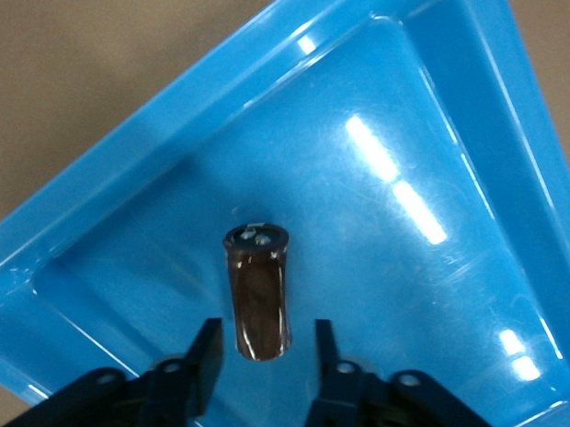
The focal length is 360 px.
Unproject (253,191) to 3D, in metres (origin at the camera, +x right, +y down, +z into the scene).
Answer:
(-0.015, -0.010, 0.166)

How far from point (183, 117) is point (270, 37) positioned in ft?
0.128

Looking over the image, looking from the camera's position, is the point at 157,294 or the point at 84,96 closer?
the point at 84,96

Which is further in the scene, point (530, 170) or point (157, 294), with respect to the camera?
point (157, 294)

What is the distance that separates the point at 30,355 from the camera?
0.553 feet

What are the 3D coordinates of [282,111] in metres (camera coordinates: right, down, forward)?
(-0.001, -0.044, 0.153)

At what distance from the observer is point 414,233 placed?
0.182 meters

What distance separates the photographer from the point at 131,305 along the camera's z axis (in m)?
0.185

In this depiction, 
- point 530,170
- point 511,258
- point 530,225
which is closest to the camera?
point 530,170

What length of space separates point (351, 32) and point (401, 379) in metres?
0.129

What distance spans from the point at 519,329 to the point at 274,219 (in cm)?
16.8

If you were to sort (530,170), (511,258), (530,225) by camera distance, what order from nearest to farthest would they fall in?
1. (530,170)
2. (530,225)
3. (511,258)

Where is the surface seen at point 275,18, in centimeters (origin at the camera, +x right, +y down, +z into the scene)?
(-0.3, -6.1, 11.1)

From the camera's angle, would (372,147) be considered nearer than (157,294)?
Yes

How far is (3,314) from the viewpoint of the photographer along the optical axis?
0.161 metres

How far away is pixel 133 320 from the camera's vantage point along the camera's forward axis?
189 millimetres

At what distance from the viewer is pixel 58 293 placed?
0.584 feet

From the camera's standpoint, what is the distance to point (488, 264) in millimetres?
193

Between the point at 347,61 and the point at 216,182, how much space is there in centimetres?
7.6

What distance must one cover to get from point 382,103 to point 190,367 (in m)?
0.130

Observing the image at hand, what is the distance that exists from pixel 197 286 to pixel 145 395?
0.079 meters

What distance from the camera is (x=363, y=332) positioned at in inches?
8.04

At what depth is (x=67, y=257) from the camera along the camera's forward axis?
171mm
